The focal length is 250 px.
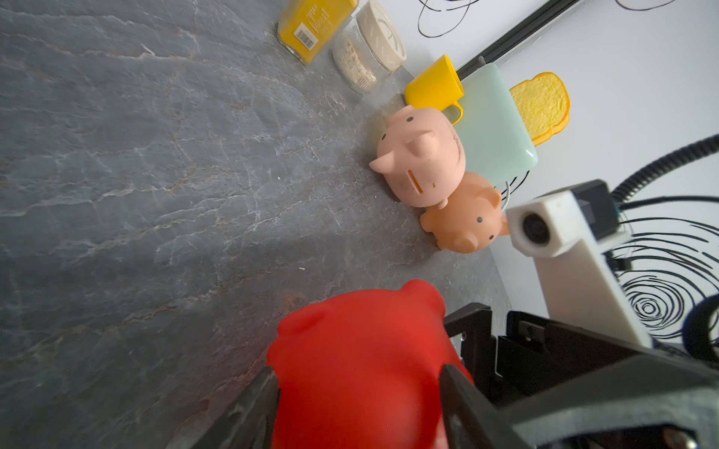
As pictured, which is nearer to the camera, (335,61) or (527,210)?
(527,210)

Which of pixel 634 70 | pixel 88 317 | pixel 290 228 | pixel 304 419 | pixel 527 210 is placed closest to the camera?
pixel 304 419

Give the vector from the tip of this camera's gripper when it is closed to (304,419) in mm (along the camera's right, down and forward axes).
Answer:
(-17, 7, -14)

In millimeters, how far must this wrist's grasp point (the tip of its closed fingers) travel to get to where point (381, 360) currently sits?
12

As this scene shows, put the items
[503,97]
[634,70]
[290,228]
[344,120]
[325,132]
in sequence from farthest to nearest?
[634,70] → [503,97] → [344,120] → [325,132] → [290,228]

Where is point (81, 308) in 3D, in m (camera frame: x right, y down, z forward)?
(-0.115, 0.032, 0.104)

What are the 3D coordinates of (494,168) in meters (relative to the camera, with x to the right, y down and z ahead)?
(0.289, -0.115, 0.531)

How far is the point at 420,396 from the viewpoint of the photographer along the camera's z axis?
85 millimetres

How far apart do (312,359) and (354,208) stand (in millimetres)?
192

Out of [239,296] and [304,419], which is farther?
[239,296]

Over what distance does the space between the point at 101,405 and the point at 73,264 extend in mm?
56

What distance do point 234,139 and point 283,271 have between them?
0.098 metres

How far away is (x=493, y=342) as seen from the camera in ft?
0.625

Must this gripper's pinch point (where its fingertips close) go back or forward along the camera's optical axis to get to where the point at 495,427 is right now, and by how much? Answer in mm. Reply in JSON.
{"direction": "back", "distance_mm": 33}

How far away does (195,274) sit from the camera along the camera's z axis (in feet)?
0.458

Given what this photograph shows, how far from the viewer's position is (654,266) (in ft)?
1.727

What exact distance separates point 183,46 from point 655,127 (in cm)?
82.4

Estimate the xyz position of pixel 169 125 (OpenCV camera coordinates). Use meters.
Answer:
(-0.116, -0.058, 0.155)

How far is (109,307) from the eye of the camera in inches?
4.34

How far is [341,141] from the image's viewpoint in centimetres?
29.5

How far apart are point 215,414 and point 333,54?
1.236 ft

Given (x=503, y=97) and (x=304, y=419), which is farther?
(x=503, y=97)

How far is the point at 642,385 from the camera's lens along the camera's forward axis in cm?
8.9

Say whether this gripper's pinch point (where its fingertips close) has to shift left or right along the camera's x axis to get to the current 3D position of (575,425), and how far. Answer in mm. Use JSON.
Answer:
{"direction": "right", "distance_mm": 74}

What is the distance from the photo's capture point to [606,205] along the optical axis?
13.8 cm

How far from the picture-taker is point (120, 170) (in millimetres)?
129

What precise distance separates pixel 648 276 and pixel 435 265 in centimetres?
52.5
